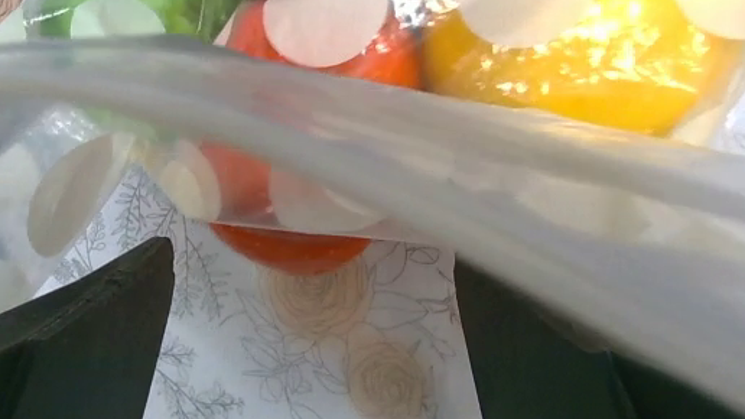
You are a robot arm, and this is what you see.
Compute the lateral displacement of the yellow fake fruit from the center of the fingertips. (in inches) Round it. 2 right
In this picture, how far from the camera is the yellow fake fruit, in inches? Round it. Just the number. 4
